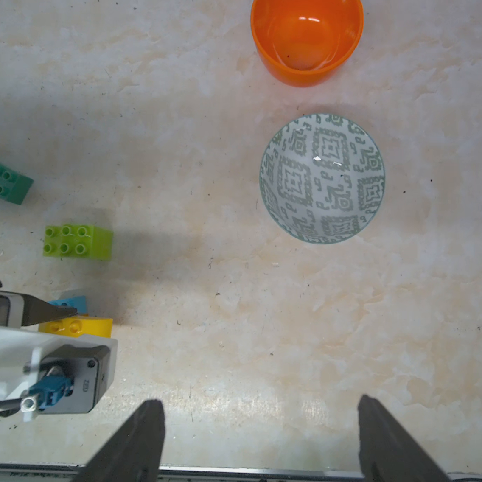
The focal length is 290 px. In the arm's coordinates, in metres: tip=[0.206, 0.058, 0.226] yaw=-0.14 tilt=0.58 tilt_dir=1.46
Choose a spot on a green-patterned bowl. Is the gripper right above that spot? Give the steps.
Green-patterned bowl: pixel (322, 177)
Where the gripper would land: (267, 318)
Gap right in the image ≈ 0.057 m
Gap up in the image ≈ 0.137 m
Image right, in the arm's axes = (cos(yaw), sin(yaw)) = (cos(-0.14), sin(-0.14)) = (0.990, -0.140)
Image up, in the arm's axes = (-sin(yaw), cos(yaw)) = (0.140, 0.990)
Move = gap right × image right + gap up × image up = 0.057 × (0.990, -0.140) + 0.137 × (0.140, 0.990) = (0.076, 0.128) m
Target = tip + move = (0.206, 0.058) + (0.076, 0.128) = (0.282, 0.186) m
Length of the move = √(0.076² + 0.128²) = 0.149 m
Lined up (within 0.02 m)? 0.149 ≥ 0.02, so no
